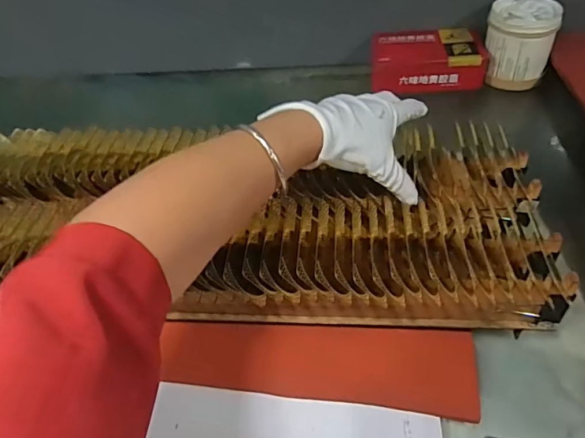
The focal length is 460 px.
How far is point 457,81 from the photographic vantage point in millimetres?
678

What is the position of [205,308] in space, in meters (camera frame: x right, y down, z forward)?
(-0.080, 0.083, 0.437)

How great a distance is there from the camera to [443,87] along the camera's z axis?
685mm

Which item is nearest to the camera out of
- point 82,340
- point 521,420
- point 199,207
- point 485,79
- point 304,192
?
point 82,340

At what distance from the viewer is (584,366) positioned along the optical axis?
0.393 meters

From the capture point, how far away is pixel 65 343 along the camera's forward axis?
186 mm

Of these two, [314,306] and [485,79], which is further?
[485,79]

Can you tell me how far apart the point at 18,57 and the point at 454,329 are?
885mm

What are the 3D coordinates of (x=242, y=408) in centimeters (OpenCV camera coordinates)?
(-4.1, 15.6, 38.8)

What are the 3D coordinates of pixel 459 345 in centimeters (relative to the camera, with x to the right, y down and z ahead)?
(14.3, 10.8, 39.5)

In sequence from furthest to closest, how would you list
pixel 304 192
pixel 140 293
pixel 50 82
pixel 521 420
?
1. pixel 50 82
2. pixel 304 192
3. pixel 521 420
4. pixel 140 293

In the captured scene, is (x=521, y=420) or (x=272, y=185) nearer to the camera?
(x=272, y=185)

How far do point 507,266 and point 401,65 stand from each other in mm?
405

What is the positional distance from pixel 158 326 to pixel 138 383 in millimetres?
32

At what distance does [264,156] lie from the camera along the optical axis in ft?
1.018

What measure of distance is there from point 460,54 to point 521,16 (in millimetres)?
90

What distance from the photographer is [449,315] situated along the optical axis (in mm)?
393

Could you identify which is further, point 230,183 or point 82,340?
point 230,183

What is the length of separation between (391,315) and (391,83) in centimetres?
41.4

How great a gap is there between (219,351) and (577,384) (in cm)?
31.1

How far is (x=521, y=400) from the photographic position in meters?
0.380

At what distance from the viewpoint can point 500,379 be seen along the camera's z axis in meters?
0.394

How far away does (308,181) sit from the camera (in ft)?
1.423
